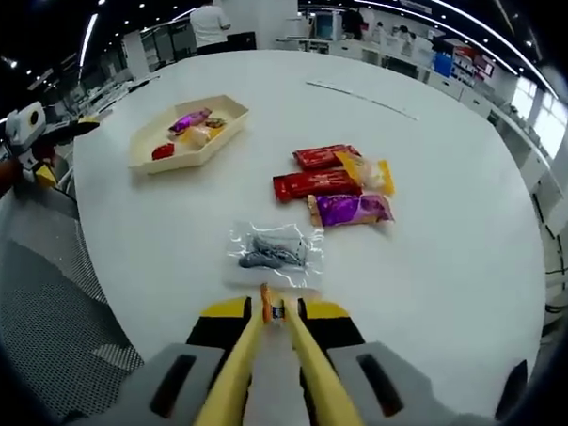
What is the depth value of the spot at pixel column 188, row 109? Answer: 32.3 cm.
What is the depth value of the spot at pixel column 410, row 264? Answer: 15.4 cm.
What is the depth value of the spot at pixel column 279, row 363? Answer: 11.4 cm.
